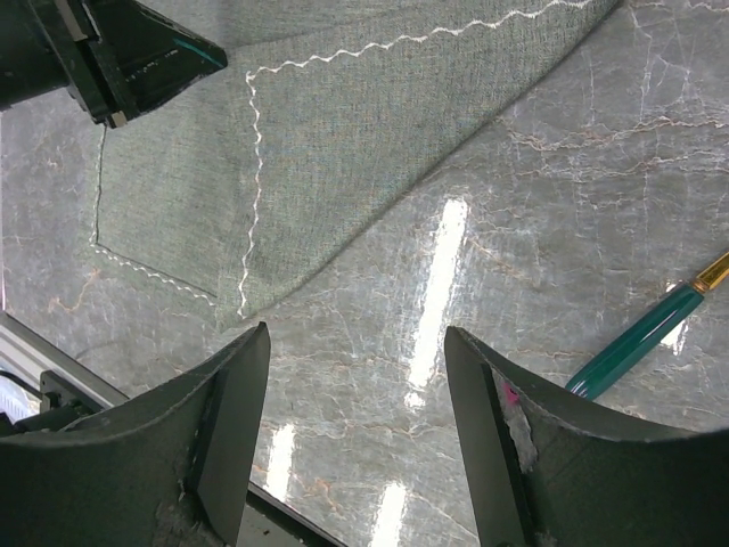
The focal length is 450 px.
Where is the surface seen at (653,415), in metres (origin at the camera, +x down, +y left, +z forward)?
(0.074, -0.152, 0.231)

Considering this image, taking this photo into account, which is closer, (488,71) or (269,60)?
(488,71)

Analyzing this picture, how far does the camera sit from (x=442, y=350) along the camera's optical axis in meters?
0.29

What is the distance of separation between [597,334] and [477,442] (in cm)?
16.3

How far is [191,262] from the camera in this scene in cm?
40.4

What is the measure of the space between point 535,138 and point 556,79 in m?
0.03

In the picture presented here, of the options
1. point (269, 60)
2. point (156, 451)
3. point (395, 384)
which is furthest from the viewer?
point (269, 60)

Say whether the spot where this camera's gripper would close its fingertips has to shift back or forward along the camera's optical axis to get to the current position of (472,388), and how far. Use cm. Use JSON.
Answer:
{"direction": "back", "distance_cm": 3.4}

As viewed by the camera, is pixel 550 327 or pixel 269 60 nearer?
pixel 550 327

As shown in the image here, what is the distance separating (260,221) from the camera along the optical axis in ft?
1.17

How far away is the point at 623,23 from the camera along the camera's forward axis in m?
0.22

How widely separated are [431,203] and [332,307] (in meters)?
0.11

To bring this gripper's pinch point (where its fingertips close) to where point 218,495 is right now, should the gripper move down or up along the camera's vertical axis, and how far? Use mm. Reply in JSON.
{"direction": "down", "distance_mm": 27}

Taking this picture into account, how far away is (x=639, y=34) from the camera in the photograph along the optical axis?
0.22 m

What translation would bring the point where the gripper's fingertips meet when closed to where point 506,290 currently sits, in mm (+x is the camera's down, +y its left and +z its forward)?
(-12, -87, 114)

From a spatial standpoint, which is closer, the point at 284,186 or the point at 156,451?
the point at 156,451

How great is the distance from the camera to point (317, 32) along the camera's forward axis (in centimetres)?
31.0

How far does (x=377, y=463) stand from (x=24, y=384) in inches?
20.81

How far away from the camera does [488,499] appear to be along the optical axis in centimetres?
10.3

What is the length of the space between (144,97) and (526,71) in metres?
0.23

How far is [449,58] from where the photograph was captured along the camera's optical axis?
26.5cm

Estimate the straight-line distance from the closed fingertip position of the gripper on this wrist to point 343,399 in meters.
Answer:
0.20

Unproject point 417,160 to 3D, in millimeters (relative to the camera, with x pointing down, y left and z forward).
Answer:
(-73, -35, 283)

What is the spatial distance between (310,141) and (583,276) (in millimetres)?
203

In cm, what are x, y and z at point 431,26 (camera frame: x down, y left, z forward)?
(-15.1, -4.2, 26.9)

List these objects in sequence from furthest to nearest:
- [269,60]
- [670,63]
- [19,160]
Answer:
1. [19,160]
2. [269,60]
3. [670,63]

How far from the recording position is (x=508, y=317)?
264 mm
